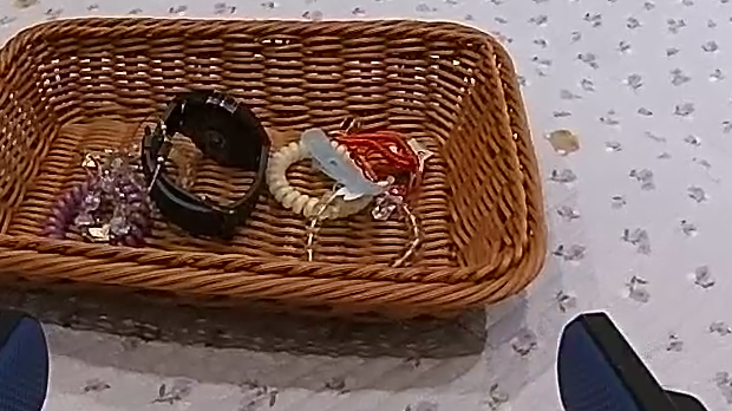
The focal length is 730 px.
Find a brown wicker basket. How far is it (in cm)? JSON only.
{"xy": [78, 85], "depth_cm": 43.6}
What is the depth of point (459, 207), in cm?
35.7
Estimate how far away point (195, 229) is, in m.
0.337
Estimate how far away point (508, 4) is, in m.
0.579
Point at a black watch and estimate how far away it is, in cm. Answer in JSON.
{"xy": [216, 122], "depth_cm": 36.1}
